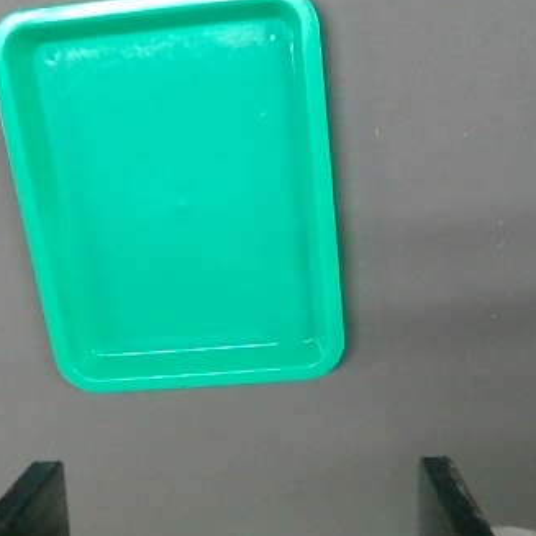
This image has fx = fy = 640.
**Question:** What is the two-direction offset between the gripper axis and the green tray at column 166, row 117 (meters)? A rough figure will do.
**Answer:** Move 0.09 m to the left and 0.15 m up.

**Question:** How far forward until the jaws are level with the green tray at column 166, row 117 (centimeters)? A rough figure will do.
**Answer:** Roughly 39 cm ahead of the tips.

